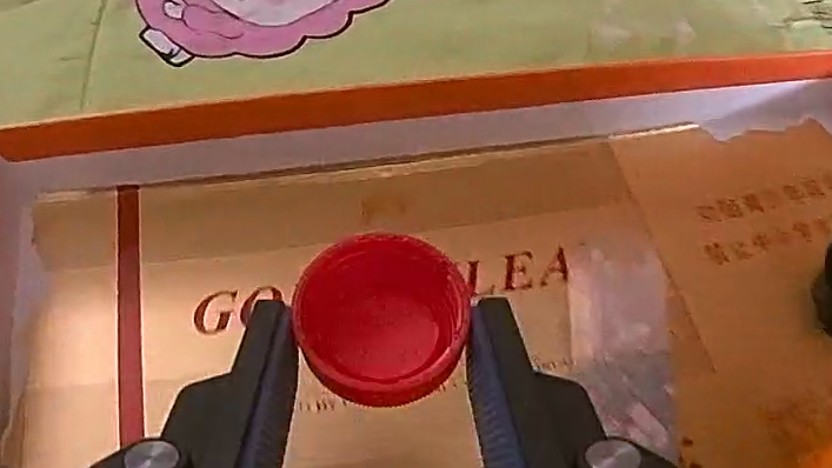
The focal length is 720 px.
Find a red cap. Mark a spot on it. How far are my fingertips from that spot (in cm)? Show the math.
Where the fingertips would meet: at (384, 322), depth ≈ 13.1 cm
Red cap: at (381, 307), depth ≈ 12.3 cm
Forward = object depth − fingertip depth = 12.3 − 13.1 = -0.8 cm
Right of the fingertips ≈ 0.0 cm
Down from the fingertips ≈ -0.5 cm
Straight-line distance = √(forward² + right² + down²) = √((-0.8)² + 0.0² + (-0.5)²) = 0.9 cm
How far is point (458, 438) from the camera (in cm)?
16.1
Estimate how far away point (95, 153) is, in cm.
18.4
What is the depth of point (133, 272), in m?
0.182
